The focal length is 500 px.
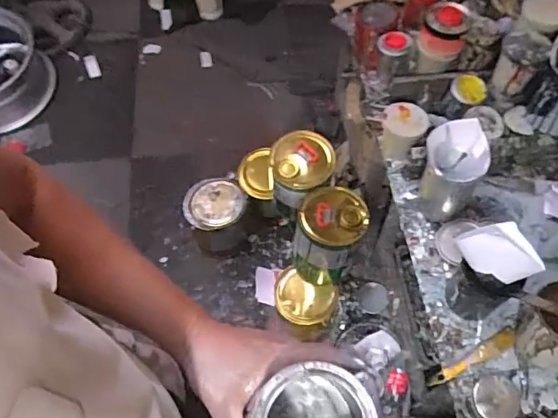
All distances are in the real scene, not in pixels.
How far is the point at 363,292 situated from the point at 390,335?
0.625 feet

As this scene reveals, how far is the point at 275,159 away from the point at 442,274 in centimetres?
54.3

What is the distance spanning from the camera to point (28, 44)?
1.77m

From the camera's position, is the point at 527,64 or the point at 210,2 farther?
the point at 210,2

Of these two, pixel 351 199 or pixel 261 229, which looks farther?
pixel 261 229

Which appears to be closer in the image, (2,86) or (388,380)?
(388,380)

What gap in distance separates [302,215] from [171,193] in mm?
735

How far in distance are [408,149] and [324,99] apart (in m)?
0.89

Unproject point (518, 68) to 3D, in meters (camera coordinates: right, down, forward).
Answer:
(0.500, -0.293, 1.031)

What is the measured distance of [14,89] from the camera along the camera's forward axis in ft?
5.99

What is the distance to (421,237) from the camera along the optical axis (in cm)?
102.0

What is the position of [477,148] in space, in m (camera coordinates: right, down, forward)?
(0.376, -0.114, 0.938)

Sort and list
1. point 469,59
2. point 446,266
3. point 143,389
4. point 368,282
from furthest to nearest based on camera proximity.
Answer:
point 368,282 → point 469,59 → point 446,266 → point 143,389

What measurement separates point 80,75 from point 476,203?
5.401 ft

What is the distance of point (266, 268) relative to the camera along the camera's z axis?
1612 mm

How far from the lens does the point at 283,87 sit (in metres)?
2.01

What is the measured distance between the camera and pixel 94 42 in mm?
2048

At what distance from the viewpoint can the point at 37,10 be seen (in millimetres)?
2049

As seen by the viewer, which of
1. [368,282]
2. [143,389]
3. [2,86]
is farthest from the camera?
[2,86]

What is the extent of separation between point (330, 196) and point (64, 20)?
1.45 m

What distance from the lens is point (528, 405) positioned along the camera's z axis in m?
0.84

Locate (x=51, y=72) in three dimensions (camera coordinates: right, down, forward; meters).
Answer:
(-0.867, -0.521, 1.964)

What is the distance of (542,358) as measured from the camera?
840mm
